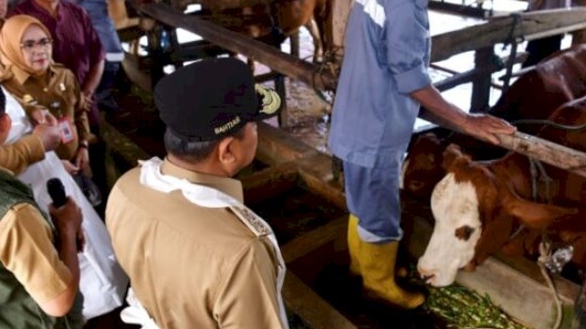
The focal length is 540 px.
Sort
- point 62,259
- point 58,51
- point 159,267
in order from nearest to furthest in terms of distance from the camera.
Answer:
point 159,267, point 62,259, point 58,51

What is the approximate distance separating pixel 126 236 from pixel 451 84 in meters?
3.26

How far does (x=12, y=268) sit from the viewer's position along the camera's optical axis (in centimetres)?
173

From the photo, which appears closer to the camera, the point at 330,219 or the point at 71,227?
the point at 71,227

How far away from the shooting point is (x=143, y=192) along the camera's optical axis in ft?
5.30

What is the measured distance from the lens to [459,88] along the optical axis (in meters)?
7.94

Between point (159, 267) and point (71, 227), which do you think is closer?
point (159, 267)

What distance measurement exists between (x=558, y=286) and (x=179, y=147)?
7.82 feet

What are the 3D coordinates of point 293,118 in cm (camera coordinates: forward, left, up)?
(740, -1, 62)

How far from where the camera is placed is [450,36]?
379cm

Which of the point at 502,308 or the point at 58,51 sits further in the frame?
the point at 58,51

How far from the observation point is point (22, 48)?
3102 millimetres

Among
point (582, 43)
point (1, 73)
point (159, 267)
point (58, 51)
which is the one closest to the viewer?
point (159, 267)

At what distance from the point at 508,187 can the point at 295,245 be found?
136cm

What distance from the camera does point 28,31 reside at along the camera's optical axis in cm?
310

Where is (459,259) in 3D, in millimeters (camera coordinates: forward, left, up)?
(2998, -935, -537)

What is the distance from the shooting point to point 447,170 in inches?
120

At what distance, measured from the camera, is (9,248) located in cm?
170

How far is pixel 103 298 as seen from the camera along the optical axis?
2.63 meters

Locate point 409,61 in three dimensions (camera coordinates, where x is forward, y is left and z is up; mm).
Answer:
(2523, -545, 483)

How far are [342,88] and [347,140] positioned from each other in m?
0.28

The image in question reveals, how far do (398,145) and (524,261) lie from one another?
1151mm

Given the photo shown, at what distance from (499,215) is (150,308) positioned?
2025 millimetres
